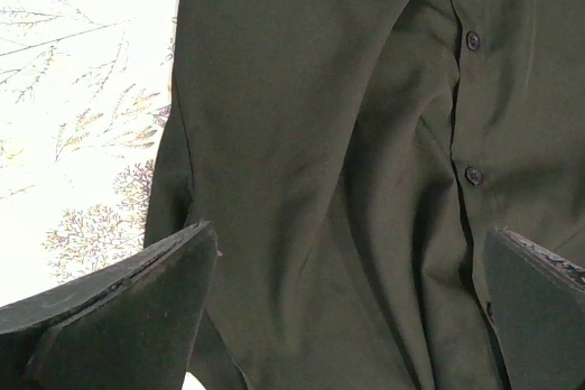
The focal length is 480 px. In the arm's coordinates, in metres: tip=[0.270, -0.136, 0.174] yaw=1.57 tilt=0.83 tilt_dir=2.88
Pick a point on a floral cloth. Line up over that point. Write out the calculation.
Floral cloth: pixel (25, 42)
Going straight down, the gripper lands at: (284, 194)
Gap right in the image ≈ -0.139 m
Gap up in the image ≈ 0.085 m
Image right, in the arm's axes = (cos(yaw), sin(yaw)) = (cos(1.57), sin(1.57)) = (0.001, 1.000)
Image up, in the arm's axes = (-sin(yaw), cos(yaw)) = (-1.000, 0.001)
Move = gap right × image right + gap up × image up = -0.139 × (0.001, 1.000) + 0.085 × (-1.000, 0.001) = (-0.085, -0.139) m
New position = tip + move = (0.270, -0.136) + (-0.085, -0.139) = (0.185, -0.275) m
Length of the move = √((-0.085)² + (-0.139)²) = 0.163 m
Lined up already (within 0.02 m)? 0.163 ≥ 0.02, so no
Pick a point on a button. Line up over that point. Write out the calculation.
Button: pixel (473, 175)
Going straight down, the gripper lands at: (284, 194)
Gap right in the image ≈ 0.130 m
Gap up in the image ≈ 0.010 m
Image right, in the arm's axes = (cos(yaw), sin(yaw)) = (cos(1.57), sin(1.57)) = (0.001, 1.000)
Image up, in the arm's axes = (-sin(yaw), cos(yaw)) = (-1.000, 0.001)
Move = gap right × image right + gap up × image up = 0.130 × (0.001, 1.000) + 0.010 × (-1.000, 0.001) = (-0.010, 0.130) m
New position = tip + move = (0.270, -0.136) + (-0.010, 0.130) = (0.260, -0.006) m
Length of the move = √((-0.010)² + 0.130²) = 0.130 m
Lined up already (within 0.02 m)? 0.130 ≥ 0.02, so no
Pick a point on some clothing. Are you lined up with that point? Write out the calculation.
Clothing: pixel (497, 68)
Going straight down, the gripper lands at: (284, 194)
Gap right in the image ≈ 0.147 m
Gap up in the image ≈ 0.083 m
Image right, in the arm's axes = (cos(yaw), sin(yaw)) = (cos(1.57), sin(1.57)) = (0.001, 1.000)
Image up, in the arm's axes = (-sin(yaw), cos(yaw)) = (-1.000, 0.001)
Move = gap right × image right + gap up × image up = 0.147 × (0.001, 1.000) + 0.083 × (-1.000, 0.001) = (-0.083, 0.147) m
New position = tip + move = (0.270, -0.136) + (-0.083, 0.147) = (0.187, 0.011) m
Length of the move = √((-0.083)² + 0.147²) = 0.169 m
Lined up (within 0.02 m)? 0.169 ≥ 0.02, so no
